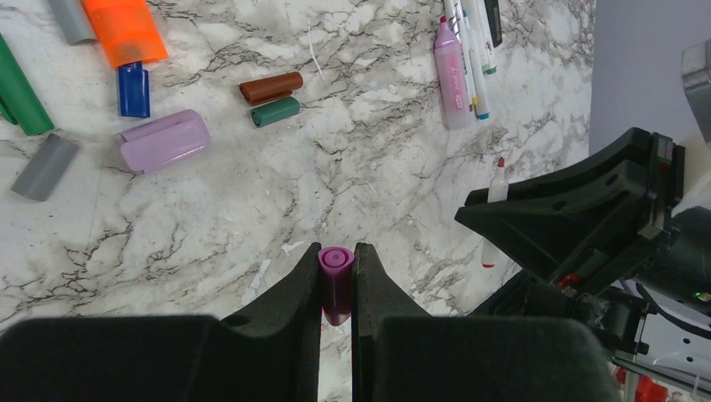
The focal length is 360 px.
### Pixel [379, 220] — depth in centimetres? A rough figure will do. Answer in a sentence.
I'd estimate 32 cm.

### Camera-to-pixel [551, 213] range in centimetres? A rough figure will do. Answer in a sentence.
The camera is 22 cm from pixel [551, 213].

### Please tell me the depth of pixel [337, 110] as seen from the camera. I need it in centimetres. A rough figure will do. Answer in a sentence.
I'd say 27 cm.

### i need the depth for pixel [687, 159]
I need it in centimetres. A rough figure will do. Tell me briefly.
About 19 cm.

